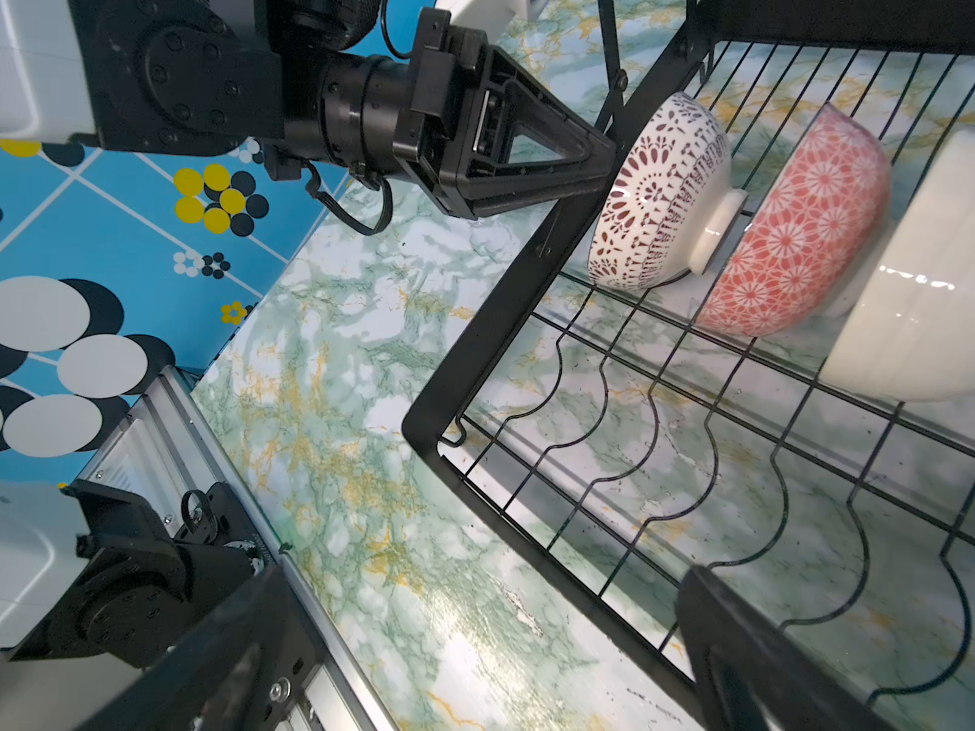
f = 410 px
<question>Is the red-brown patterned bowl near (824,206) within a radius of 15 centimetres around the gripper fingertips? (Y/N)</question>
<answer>N.</answer>
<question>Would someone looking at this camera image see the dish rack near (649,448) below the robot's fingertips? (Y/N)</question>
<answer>N.</answer>
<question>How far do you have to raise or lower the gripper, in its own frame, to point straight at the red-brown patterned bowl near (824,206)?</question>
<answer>Up: 6.4 centimetres.</answer>
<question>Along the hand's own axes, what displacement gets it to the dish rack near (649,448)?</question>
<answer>Right: 11.0 centimetres, down: 7.4 centimetres and forward: 14.5 centimetres.</answer>
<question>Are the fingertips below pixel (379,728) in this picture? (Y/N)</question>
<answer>N.</answer>
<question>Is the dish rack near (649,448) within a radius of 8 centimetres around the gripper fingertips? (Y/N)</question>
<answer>N.</answer>
